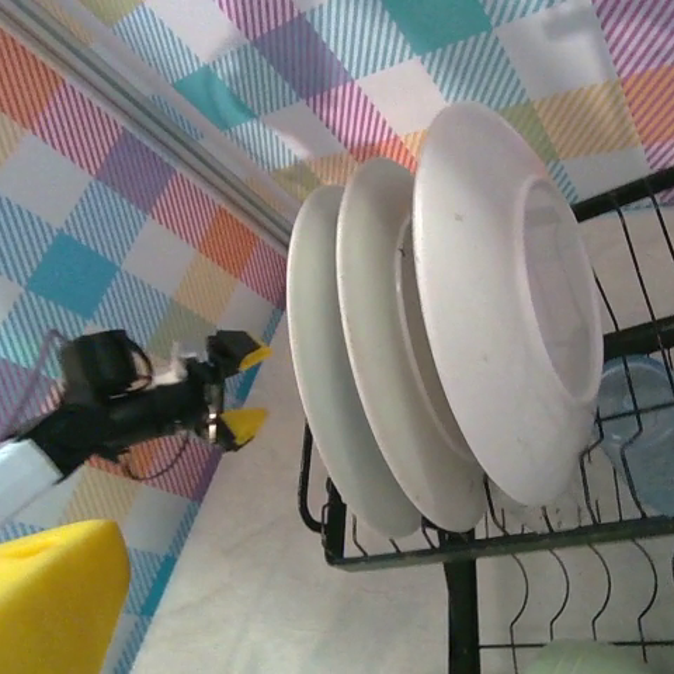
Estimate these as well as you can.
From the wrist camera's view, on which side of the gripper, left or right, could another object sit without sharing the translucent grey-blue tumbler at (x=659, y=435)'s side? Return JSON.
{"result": "left"}

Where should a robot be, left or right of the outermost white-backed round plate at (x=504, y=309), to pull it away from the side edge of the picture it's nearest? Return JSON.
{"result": "left"}

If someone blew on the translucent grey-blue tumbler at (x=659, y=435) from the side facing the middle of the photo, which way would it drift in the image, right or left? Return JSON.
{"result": "right"}

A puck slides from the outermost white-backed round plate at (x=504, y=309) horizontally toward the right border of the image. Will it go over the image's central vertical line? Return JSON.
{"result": "no"}

